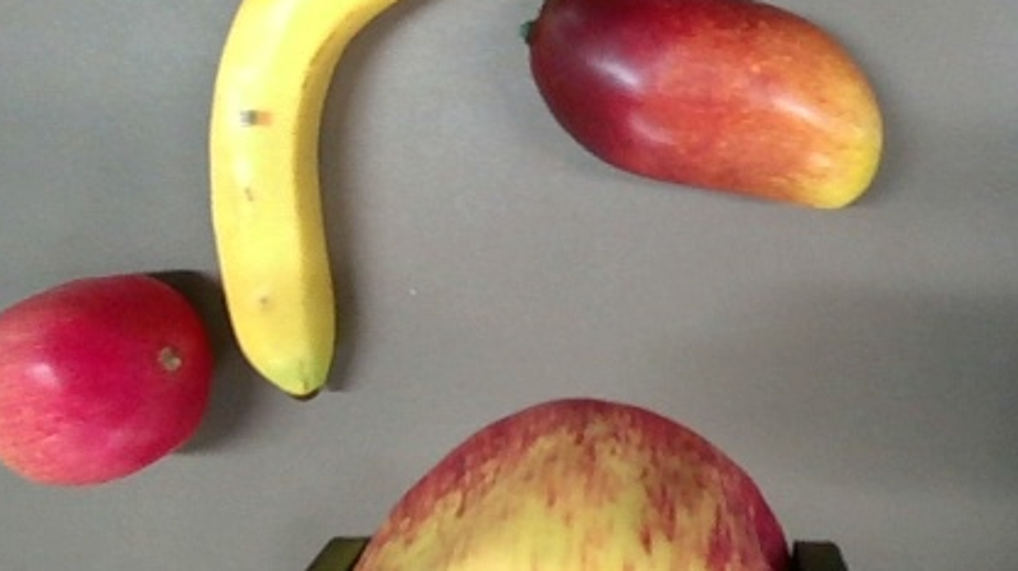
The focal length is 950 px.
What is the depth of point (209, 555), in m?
0.396
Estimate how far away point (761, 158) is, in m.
0.300
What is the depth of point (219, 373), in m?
0.383
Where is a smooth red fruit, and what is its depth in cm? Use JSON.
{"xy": [89, 376], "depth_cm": 31.7}
